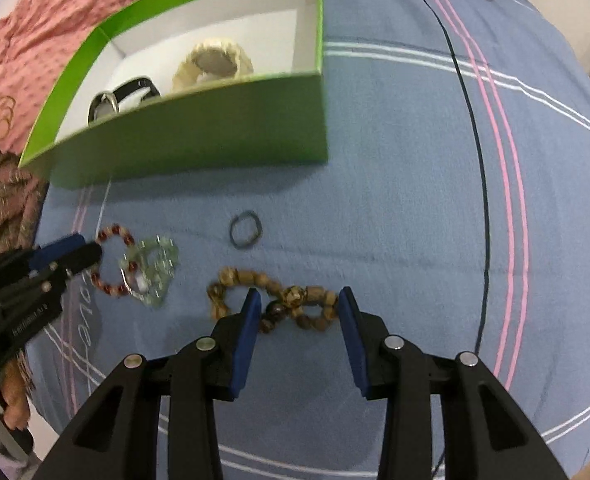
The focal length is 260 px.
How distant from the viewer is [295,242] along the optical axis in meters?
0.142

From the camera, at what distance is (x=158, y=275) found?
15.0 centimetres

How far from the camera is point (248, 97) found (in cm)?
9.1

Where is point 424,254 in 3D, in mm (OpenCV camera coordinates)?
(72, 8, 129)

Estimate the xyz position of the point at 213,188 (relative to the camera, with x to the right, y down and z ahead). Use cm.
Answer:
(-5.3, -3.3, 15.7)

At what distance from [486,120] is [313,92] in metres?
0.148

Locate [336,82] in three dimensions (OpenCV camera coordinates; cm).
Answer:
(3.0, -11.5, 15.9)

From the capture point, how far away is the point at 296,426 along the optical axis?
0.398 ft

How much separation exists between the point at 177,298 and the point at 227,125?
0.354 ft

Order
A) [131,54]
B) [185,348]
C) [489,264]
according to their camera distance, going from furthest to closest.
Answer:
[131,54] > [489,264] > [185,348]

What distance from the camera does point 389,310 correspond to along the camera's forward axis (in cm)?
12.7

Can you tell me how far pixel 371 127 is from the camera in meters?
0.148

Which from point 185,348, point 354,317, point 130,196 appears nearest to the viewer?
point 185,348

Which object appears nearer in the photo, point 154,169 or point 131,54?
point 154,169

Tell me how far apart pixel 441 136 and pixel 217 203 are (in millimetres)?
154

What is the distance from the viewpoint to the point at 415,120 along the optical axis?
14.4 cm

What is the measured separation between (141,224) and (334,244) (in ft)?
0.449

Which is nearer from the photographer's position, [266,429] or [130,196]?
[266,429]

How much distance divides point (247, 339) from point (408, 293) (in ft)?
0.288

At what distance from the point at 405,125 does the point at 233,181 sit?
0.390ft

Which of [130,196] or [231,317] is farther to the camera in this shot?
[130,196]

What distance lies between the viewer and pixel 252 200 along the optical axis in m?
0.151

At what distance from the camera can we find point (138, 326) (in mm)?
149
